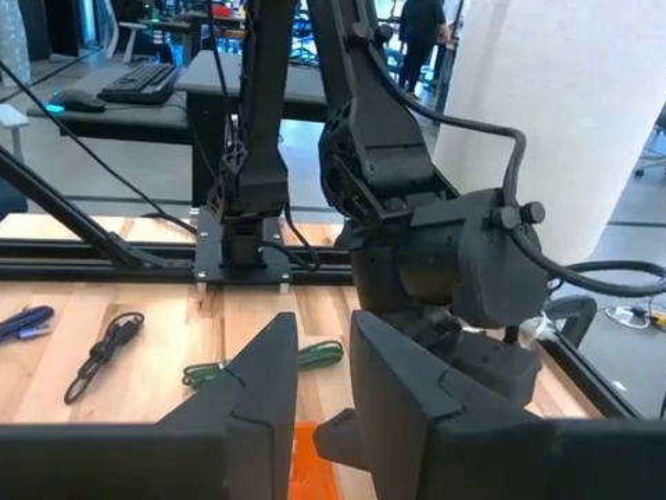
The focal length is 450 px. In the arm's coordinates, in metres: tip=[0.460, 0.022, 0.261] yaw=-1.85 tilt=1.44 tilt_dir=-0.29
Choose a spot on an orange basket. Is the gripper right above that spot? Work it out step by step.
Orange basket: pixel (310, 472)
Going straight down, the gripper lands: below the image
Offset right in the image ≈ 0.034 m
Offset up in the image ≈ 0.132 m
Image right, in the arm's axes = (cos(yaw), sin(yaw)) = (cos(-1.85), sin(-1.85)) = (-0.276, -0.961)
Image up, in the arm's axes = (-sin(yaw), cos(yaw)) = (0.961, -0.276)
Move = offset right × image right + offset up × image up = 0.034 × (-0.276, -0.961) + 0.132 × (0.961, -0.276) = (0.117, -0.069) m
Goal = tip + move = (0.460, 0.022) + (0.117, -0.069) = (0.577, -0.047) m
Distance to move = √(0.117² + (-0.069)²) = 0.136 m
Lined up (within 0.02 m)? 0.136 ≥ 0.02, so no
